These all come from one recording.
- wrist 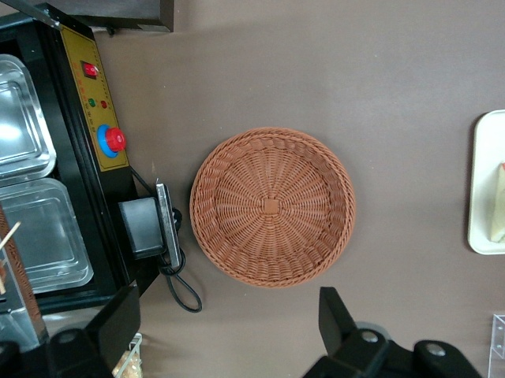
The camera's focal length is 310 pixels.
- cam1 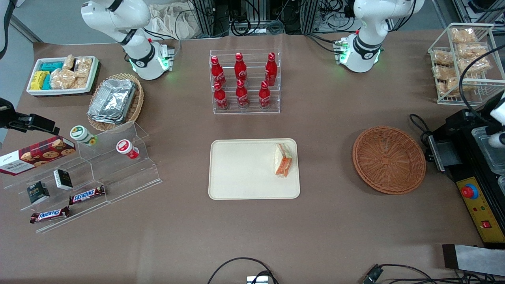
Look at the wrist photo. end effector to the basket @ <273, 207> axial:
41 cm
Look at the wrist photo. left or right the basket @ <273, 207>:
right
